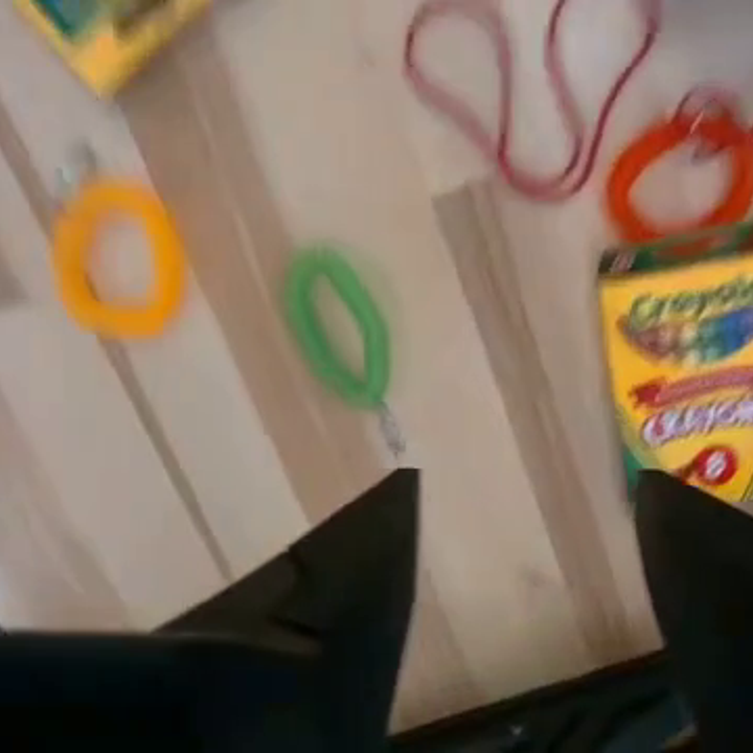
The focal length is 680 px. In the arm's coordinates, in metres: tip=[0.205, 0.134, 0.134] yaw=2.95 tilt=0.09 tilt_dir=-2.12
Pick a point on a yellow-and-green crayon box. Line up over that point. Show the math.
Yellow-and-green crayon box: at (699, 293)
Spot straight below the gripper: (482, 318)
Error right in the picture: about 0.078 m
Error up in the picture: about 0.010 m
Picture right, in the arm's axes = (cos(yaw), sin(yaw)) = (cos(2.95), sin(2.95)) = (-0.982, 0.190)
Picture up, in the arm's axes = (-sin(yaw), cos(yaw)) = (-0.190, -0.982)
Move = error right * picture right + error up * picture up = 0.078 * (-0.982, 0.190) + 0.010 * (-0.190, -0.982) = (-0.078, 0.005) m
Goal = tip + move = (0.205, 0.134) + (-0.078, 0.005) = (0.127, 0.139) m
Length of the move = sqrt((-0.078)^2 + 0.005^2) = 0.078 m
Lined up already (within 0.02 m)? 0.078 >= 0.02, so no
